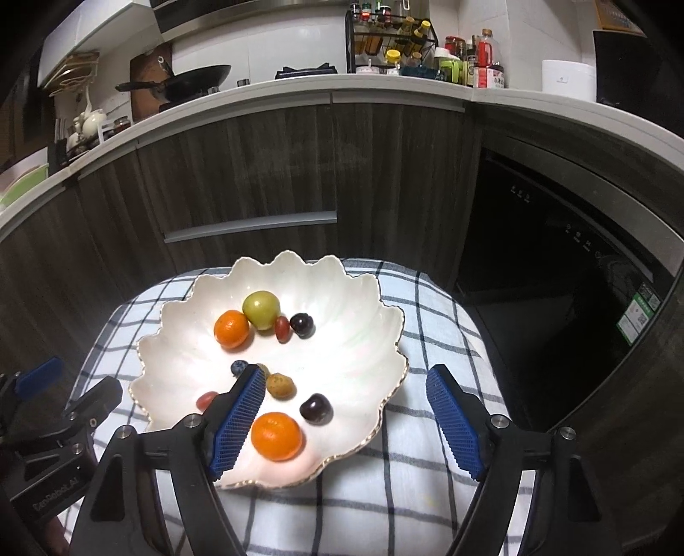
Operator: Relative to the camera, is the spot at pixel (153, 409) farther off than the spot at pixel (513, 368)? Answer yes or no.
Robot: No.
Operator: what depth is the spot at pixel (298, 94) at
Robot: 49.3 cm.
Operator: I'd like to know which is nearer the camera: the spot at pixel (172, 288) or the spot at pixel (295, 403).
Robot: The spot at pixel (295, 403).
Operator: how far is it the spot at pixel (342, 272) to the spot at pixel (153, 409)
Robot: 25.7 cm.
